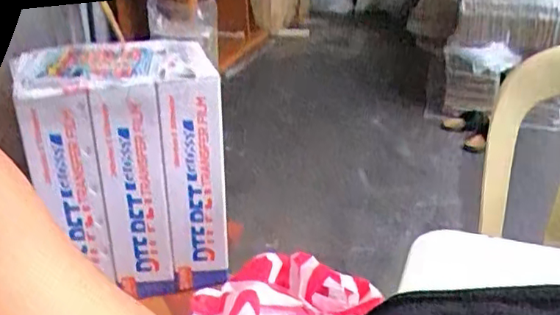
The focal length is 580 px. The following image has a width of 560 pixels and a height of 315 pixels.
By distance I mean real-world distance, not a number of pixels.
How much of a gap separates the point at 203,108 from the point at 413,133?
5.272ft

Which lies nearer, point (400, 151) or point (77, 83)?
point (77, 83)

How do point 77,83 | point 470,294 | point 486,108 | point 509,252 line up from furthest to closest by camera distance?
point 486,108 → point 77,83 → point 509,252 → point 470,294

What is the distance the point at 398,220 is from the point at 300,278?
30.85 inches

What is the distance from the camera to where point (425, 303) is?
0.508 m

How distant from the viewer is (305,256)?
146.2 centimetres

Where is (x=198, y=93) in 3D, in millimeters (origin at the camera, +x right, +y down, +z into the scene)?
(-201, -158, 1434)

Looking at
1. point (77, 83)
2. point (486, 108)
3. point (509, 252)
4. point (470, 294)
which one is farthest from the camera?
point (486, 108)

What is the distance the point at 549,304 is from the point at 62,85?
3.809ft

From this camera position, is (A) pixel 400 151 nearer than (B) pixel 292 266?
No

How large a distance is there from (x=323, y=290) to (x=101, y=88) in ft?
2.367

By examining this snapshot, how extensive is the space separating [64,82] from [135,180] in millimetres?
303

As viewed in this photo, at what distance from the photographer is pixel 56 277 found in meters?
0.274

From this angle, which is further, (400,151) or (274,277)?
(400,151)

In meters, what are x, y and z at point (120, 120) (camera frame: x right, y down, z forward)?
(-0.379, -0.088, 1.386)

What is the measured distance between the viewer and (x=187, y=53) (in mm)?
1558

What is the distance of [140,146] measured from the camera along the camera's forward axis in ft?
4.773

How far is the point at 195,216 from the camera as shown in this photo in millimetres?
1619

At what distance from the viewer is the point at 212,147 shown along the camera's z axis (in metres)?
1.539

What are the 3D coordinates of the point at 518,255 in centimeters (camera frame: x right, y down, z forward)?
(24.9, 10.2, 61.1)

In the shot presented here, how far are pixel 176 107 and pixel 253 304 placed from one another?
0.528m

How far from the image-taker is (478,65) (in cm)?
279.8

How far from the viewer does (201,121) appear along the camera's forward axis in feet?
4.830
